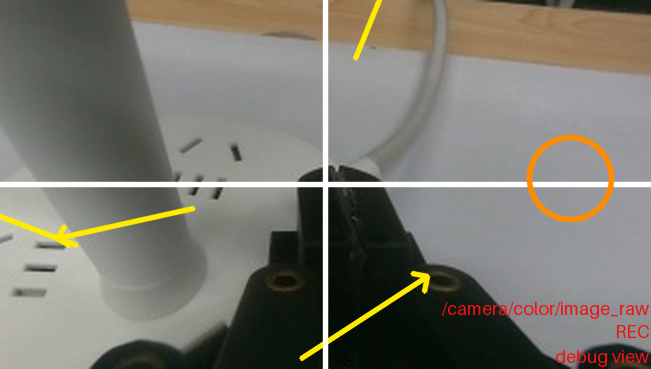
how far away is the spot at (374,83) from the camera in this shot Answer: approximately 0.209 m
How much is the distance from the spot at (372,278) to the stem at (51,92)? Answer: approximately 0.055 m
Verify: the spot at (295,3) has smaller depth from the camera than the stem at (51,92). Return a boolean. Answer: false
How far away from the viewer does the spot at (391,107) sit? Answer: approximately 0.199 m
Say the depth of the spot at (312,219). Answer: approximately 0.085 m
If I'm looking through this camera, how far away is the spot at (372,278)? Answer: approximately 0.077 m
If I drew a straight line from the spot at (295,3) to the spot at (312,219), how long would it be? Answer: approximately 0.245 m
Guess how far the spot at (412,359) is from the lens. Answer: approximately 0.069 m
